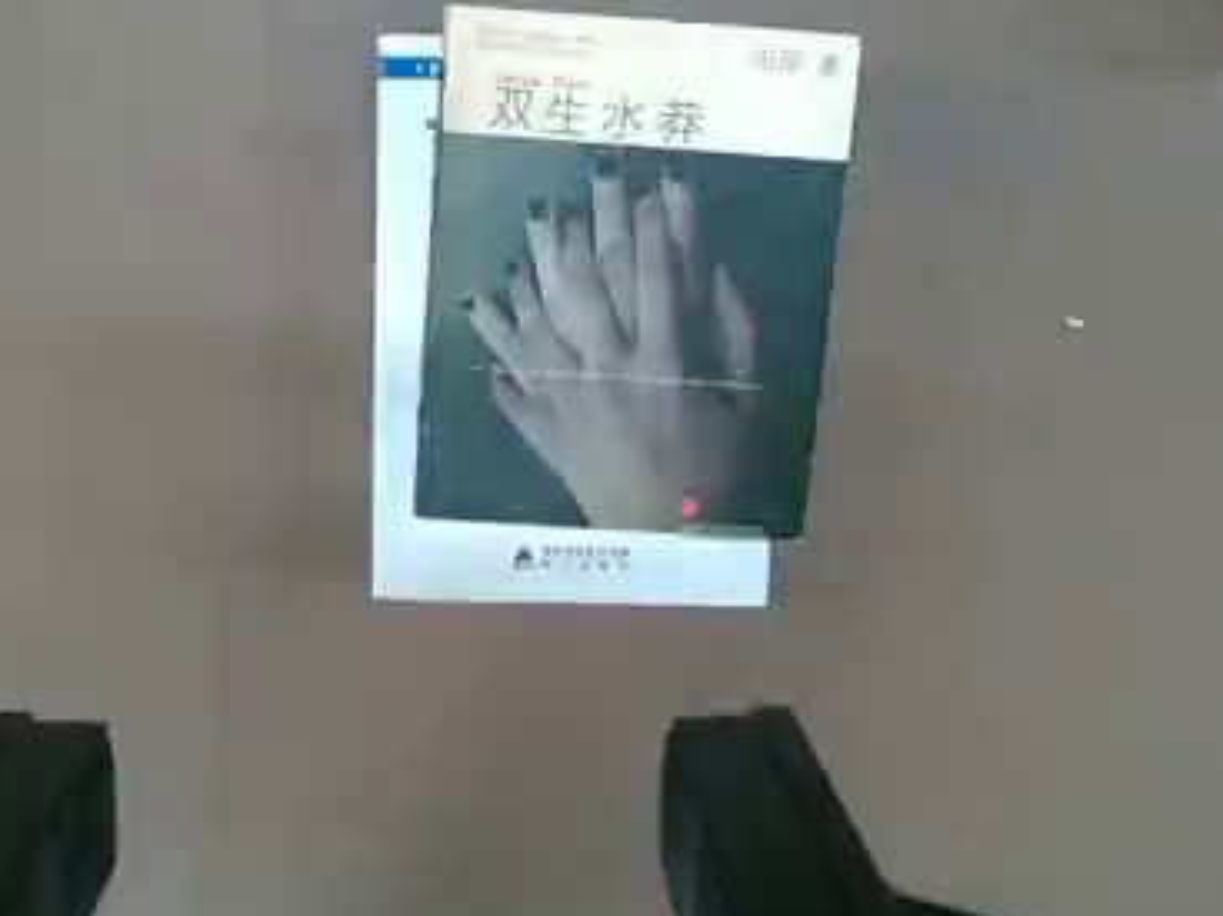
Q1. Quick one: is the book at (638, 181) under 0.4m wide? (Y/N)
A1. Y

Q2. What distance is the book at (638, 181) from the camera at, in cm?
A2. approx. 52.2cm

